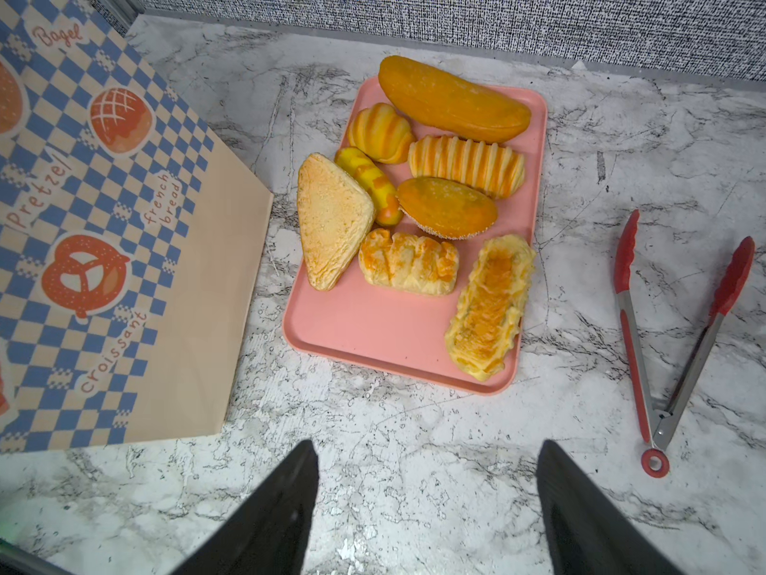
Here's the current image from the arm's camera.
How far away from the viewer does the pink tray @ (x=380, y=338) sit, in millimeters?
367

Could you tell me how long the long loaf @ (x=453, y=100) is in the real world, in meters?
0.197

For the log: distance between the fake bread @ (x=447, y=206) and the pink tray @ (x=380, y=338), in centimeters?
15.7

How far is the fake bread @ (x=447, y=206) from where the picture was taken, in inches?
13.8

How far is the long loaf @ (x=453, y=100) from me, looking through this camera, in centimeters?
39.8

